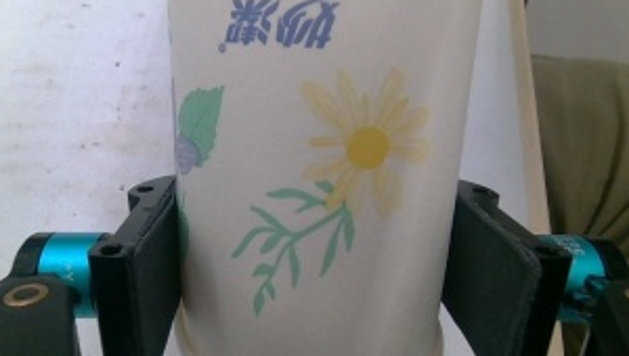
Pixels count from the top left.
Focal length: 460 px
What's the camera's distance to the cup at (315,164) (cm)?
The depth is 7.5cm.

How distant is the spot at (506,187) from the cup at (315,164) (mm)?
It's about 160mm.

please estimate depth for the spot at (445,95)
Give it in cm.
7.8cm, roughly.

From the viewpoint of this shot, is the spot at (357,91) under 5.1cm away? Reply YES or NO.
NO

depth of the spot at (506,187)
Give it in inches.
It's roughly 8.3in from the lens.

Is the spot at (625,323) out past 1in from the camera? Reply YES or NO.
YES

